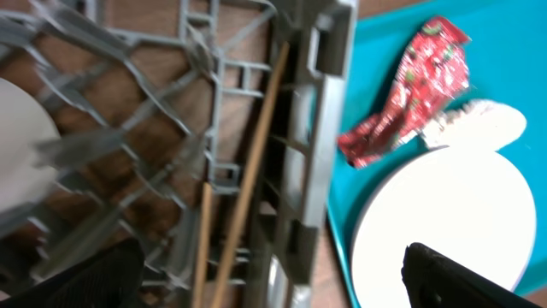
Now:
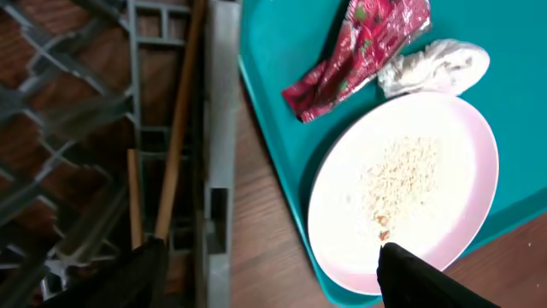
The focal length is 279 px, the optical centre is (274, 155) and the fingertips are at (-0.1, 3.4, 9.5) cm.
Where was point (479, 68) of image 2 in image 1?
[515, 129]
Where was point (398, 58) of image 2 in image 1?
[440, 114]
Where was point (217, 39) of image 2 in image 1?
[327, 107]
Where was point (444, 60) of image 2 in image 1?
[484, 119]
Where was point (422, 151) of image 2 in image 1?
[461, 199]
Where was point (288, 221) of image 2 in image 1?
[331, 259]
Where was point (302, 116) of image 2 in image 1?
[354, 162]
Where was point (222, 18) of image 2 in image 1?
[335, 92]
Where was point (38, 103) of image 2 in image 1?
[131, 138]
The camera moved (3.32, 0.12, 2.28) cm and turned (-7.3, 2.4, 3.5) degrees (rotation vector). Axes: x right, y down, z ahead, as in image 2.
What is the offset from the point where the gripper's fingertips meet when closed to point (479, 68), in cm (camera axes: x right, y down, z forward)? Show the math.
Same point in image 1: (515, 129)
Lens distortion: small, but there's too little parallax to triangulate reliably
Estimated depth ≈ 19.8 cm
Right of the camera ≈ 14.8 cm
Down from the camera ≈ -6.2 cm
Offset = (right, down, depth) − fingertips = (14.8, -6.2, 19.8) − (-0.1, 3.4, 9.5) = (14.9, -9.6, 10.3) cm
If I closed now, would that point be between the fingertips? no
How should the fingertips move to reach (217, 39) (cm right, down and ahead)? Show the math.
Same point in image 1: (327, 107)
Lens distortion: small
With the camera's turn undone = (327, 107) rotated by (7.3, -2.4, -3.5) degrees = (312, 67)
Disparity in x = 312 − 217 = 95 px
Pixels from centre = 312 − 274 = 38 px
Depth = (focal length × move right − pixels from centre × move ahead) ÷ disparity = (279 × 3.32 − 38 × 2.28) ÷ 95 = (926.28 − 86.64) ÷ 95 = 839.64 ÷ 95 = 8.8 cm
Right of the camera = (x − centre x) × depth ÷ focal length = (217 − 274) × 8.8 ÷ 279 = -1.8 cm
Down from the camera = (y − centre y) × depth ÷ focal length = (39 − 155) × 8.8 ÷ 279 = -3.7 cm
Offset = (right, down, depth) − fingertips = (-1.8, -3.7, 8.8) − (-0.1, 3.4, 9.5) = (-1.7, -7.1, -0.7) cm
If I closed now, would that point be between the fingertips? no
